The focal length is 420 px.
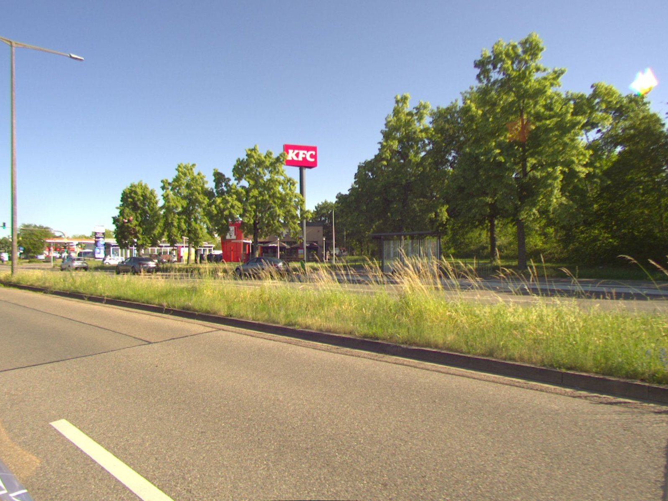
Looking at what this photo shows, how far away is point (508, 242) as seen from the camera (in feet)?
126

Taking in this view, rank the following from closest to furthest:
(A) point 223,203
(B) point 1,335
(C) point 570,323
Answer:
(C) point 570,323
(B) point 1,335
(A) point 223,203

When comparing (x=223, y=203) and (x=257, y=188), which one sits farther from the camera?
(x=257, y=188)

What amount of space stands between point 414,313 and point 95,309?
333 inches

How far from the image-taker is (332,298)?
27.7 ft

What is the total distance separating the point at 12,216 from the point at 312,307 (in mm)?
19355

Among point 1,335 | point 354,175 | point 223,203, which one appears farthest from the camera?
point 223,203

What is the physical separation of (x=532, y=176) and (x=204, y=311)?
22.2 m

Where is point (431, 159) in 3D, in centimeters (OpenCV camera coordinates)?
(680, -623, 2970)

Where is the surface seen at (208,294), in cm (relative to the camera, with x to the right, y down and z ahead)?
(-322, 108, 1046)

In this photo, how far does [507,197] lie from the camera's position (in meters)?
21.6

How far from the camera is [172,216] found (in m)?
45.0

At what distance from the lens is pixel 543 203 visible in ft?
68.4

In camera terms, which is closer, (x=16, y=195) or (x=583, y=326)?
(x=583, y=326)

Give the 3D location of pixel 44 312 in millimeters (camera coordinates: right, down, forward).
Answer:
(-7477, 1556, 10436)

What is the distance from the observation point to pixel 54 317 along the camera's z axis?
9532mm

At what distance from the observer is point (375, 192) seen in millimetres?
28706

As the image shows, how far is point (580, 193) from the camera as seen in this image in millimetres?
28911

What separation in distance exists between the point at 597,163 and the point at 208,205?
31.7 m

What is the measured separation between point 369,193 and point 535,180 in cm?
1008

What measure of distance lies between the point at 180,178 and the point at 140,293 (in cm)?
3786

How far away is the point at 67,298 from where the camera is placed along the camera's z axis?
534 inches

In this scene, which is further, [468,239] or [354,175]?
[468,239]
